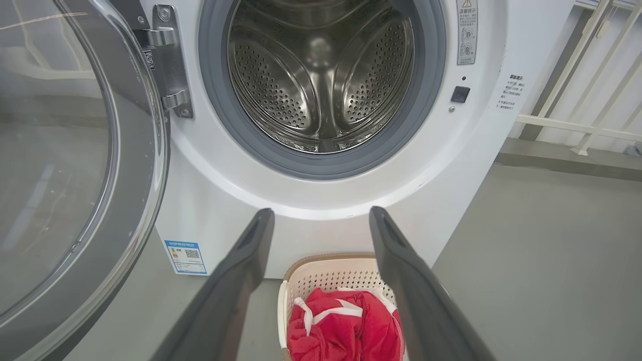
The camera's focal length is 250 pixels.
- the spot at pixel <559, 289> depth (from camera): 63.9 cm.
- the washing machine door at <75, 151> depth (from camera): 21.7 cm.
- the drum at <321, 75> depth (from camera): 61.7 cm.
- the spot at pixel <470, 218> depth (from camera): 86.1 cm.
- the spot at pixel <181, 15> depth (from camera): 30.3 cm.
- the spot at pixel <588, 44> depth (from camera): 104.3 cm.
